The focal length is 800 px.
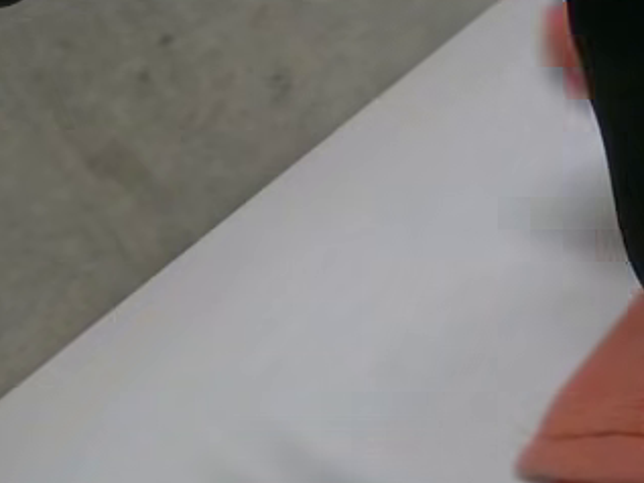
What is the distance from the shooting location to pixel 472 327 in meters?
0.38

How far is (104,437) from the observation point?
48.8 centimetres

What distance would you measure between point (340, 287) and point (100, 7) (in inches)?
14.48

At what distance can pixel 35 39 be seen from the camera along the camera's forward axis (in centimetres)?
65.9

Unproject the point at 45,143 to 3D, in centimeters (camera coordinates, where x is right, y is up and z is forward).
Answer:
(-24.0, 8.6, 67.1)

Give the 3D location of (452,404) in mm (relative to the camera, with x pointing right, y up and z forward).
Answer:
(54, -69, 343)

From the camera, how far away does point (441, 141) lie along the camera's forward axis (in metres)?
0.61

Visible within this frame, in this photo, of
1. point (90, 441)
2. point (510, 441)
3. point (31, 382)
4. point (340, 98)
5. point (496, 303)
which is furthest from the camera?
point (340, 98)

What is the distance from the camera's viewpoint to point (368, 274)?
0.49 m

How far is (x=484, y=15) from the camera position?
35.06 inches

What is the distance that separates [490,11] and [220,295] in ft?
1.62

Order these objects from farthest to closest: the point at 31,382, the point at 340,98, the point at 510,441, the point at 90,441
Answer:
1. the point at 340,98
2. the point at 31,382
3. the point at 90,441
4. the point at 510,441

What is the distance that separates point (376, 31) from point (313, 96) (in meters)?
0.10

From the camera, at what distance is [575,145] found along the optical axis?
48.9 centimetres

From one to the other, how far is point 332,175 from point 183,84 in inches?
6.66

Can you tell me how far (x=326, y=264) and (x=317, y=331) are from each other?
0.08 m

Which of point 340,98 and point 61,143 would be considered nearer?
point 61,143

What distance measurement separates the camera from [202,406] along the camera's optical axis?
455mm

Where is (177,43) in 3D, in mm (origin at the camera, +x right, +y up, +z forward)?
(-133, 183, 725)

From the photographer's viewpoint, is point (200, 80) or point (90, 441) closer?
point (90, 441)

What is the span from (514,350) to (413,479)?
76 mm

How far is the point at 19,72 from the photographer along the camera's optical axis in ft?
2.15

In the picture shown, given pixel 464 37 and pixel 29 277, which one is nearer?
pixel 29 277
